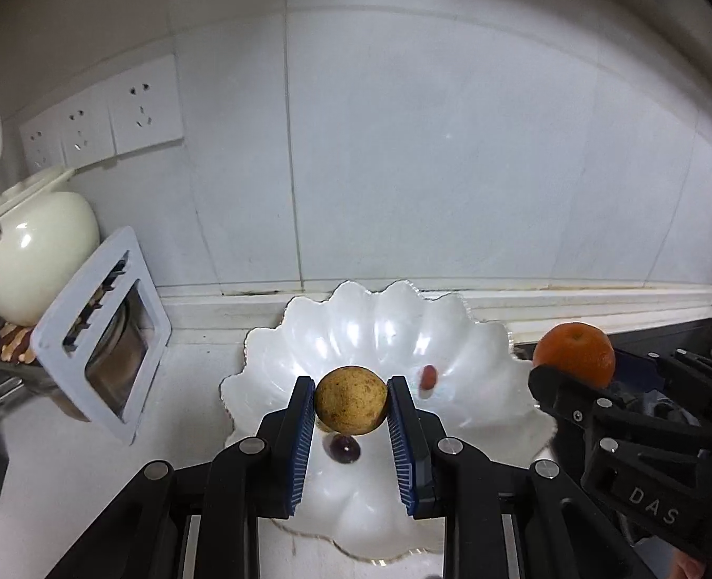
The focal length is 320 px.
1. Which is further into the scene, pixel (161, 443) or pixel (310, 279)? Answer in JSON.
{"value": "pixel (310, 279)"}
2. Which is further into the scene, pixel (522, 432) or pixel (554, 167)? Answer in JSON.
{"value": "pixel (554, 167)"}
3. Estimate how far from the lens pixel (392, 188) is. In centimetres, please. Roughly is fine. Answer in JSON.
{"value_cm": 32}
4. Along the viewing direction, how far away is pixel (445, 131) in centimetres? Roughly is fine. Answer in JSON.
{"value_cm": 28}
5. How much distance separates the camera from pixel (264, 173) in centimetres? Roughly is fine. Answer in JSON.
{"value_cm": 30}
